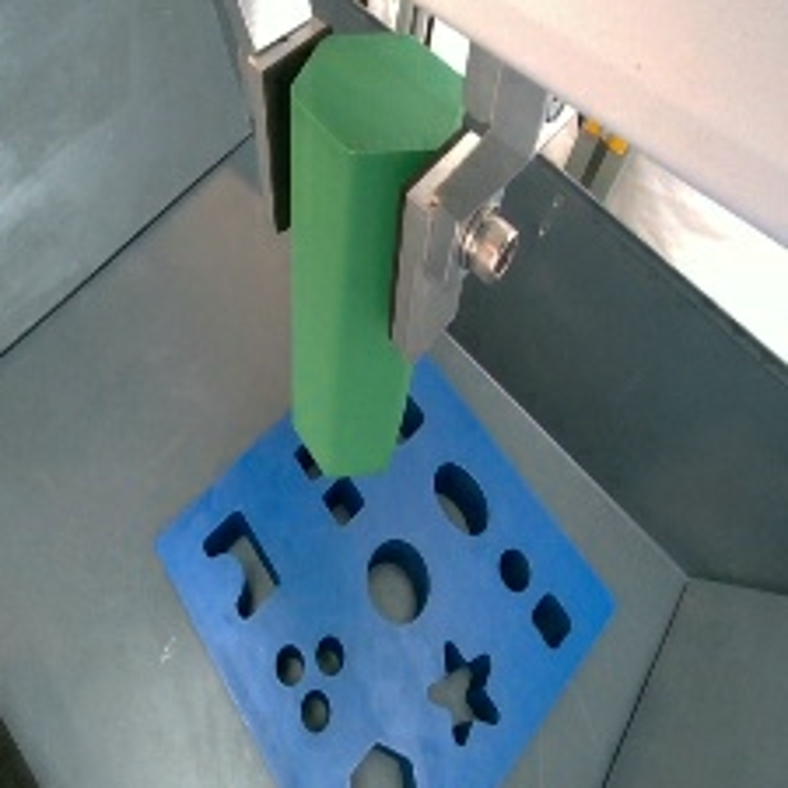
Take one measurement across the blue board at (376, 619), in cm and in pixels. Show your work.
Actual size ≈ 23.0 cm
Endpoints: (247, 719), (535, 497)
Size in the image = √((535 − 247)² + (719 − 497)²) = 364 px
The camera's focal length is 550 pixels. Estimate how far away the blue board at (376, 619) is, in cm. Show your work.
Distance = focal length × actual size ÷ size in the image = 550 × 23.0 ÷ 364 = 34.8 cm
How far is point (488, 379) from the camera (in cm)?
49.1
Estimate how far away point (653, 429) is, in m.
0.405
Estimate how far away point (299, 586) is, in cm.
36.8
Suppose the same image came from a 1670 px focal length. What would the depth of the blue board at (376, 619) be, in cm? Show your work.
Distance = focal length × actual size ÷ size in the image = 1670 × 23.0 ÷ 364 = 105.5 cm
